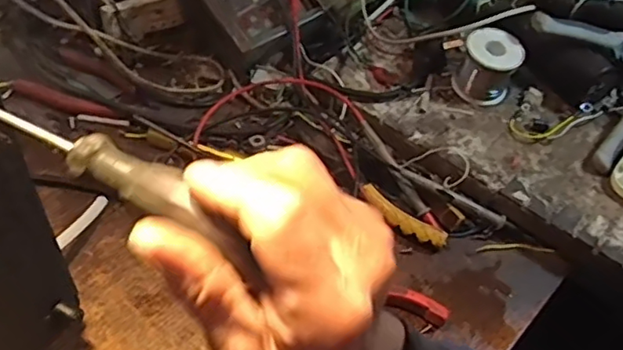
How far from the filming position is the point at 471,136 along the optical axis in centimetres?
54.1

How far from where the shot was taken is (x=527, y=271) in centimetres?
48.6

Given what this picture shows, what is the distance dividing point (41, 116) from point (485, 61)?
1.285ft

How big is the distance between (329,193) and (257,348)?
0.215ft

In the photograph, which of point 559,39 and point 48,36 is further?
point 48,36

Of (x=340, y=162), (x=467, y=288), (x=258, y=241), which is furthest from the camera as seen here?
(x=340, y=162)

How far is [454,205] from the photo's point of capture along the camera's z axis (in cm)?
49.8

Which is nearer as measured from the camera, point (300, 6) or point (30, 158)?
point (30, 158)

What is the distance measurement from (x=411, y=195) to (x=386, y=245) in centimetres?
26.6

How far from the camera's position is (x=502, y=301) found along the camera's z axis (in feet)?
1.51

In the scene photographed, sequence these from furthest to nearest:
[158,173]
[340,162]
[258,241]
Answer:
[340,162], [158,173], [258,241]

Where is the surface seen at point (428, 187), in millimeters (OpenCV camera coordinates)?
(96, 10, 490)

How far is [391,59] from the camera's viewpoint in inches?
24.05

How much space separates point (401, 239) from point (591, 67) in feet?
0.82

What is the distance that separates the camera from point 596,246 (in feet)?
1.54

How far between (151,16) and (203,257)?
44.2 cm

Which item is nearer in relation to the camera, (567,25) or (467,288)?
(467,288)

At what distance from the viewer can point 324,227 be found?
221mm

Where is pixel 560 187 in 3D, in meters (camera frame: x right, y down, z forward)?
(0.212, 0.010, 0.509)

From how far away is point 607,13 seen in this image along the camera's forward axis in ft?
1.91

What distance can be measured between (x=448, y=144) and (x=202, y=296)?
0.35 meters

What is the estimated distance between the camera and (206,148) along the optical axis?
51.0 cm

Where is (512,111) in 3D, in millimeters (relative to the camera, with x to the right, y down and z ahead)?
(191, -60, 569)
